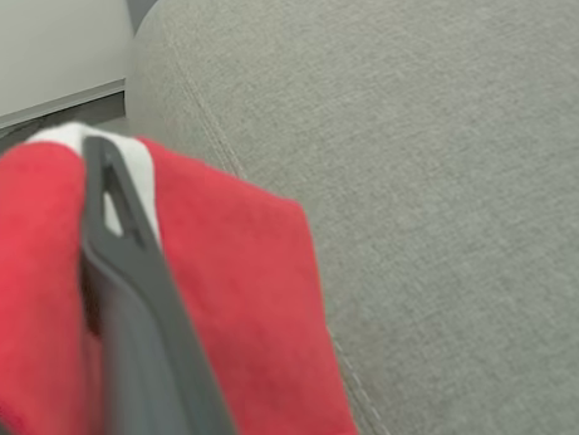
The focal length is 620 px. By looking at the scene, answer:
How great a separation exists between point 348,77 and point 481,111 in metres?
0.066

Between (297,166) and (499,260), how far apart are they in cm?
9.5

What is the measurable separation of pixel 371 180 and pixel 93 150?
8.83 inches

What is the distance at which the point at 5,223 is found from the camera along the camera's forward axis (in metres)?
0.067

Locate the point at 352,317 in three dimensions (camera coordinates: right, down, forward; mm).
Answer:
(22, 38, 267)

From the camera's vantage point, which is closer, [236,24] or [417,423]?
[417,423]

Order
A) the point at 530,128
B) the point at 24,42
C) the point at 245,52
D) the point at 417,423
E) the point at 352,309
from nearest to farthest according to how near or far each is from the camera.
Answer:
the point at 417,423, the point at 352,309, the point at 530,128, the point at 245,52, the point at 24,42

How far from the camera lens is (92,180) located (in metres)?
0.079

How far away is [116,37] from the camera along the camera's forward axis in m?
0.782

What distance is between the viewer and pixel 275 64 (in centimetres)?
36.6

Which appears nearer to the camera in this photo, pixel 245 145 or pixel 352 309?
pixel 352 309

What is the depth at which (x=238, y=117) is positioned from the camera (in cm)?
35.2

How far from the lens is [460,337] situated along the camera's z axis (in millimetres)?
253

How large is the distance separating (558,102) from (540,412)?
0.471 feet

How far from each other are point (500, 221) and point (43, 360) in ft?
0.791

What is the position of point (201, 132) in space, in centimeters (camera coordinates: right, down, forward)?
(-4.9, -4.9, 36.4)

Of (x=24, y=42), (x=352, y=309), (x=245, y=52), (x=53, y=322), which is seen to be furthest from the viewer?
(x=24, y=42)

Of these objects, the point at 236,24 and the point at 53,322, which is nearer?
the point at 53,322

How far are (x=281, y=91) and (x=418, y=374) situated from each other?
0.546 ft

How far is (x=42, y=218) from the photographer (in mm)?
69

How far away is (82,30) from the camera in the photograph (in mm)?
751

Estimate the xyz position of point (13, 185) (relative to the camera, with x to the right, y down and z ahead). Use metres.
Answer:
(-0.034, -0.003, 0.073)

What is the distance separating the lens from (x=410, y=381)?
9.81 inches
